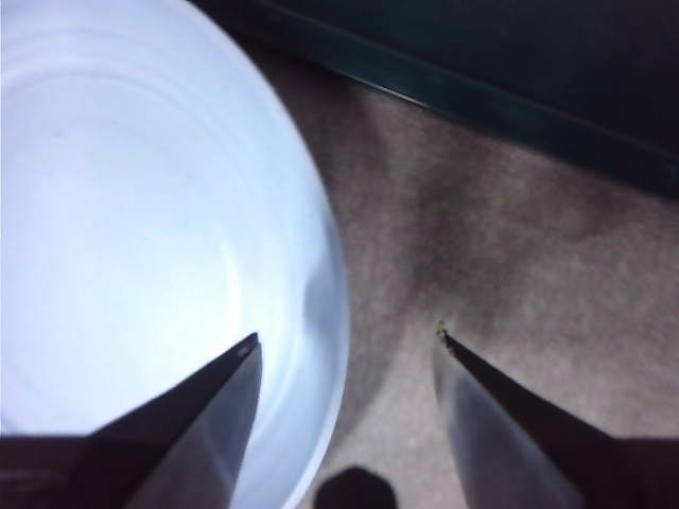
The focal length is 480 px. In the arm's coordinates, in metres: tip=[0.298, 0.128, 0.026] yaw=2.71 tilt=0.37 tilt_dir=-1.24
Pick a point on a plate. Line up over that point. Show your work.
Plate: pixel (139, 212)
Spot straight below the gripper: (347, 345)
Gap right in the picture ~ -0.075 m
Gap up in the picture ~ 0.035 m
Picture right, in the arm's axes = (cos(yaw), sin(yaw)) = (cos(2.71), sin(2.71)) = (-0.908, 0.418)
Picture up, in the arm's axes = (-sin(yaw), cos(yaw)) = (-0.418, -0.908)
Move = gap right * picture right + gap up * picture up = -0.075 * (-0.908, 0.418) + 0.035 * (-0.418, -0.908) = (0.053, -0.063) m
Target = tip + move = (0.298, 0.128) + (0.053, -0.063) = (0.351, 0.065) m
Distance to move = sqrt(0.053**2 + (-0.063)**2) = 0.082 m
Lined up before the move (within 0.02 m)? 0.082 >= 0.02, so no
